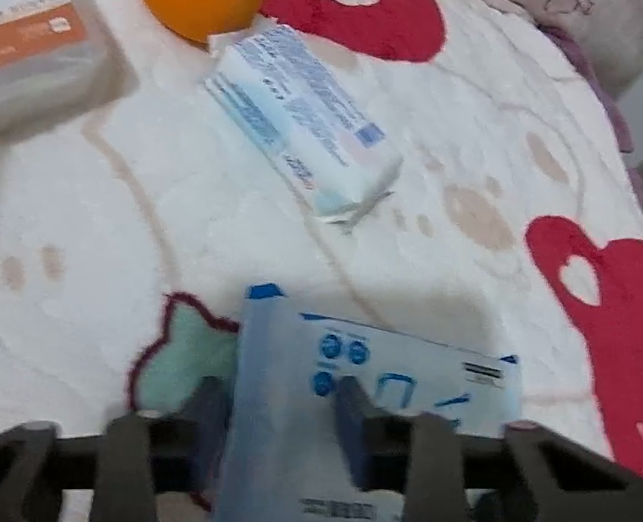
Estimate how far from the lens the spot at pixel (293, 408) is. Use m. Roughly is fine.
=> 0.14 m.
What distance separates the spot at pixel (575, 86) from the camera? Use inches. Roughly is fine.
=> 15 in.
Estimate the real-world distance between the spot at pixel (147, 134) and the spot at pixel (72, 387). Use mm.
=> 94 mm.
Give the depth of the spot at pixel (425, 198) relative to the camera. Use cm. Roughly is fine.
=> 25 cm.
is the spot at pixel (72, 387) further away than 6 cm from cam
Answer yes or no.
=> Yes.
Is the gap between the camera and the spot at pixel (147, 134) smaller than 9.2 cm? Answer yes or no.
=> No.
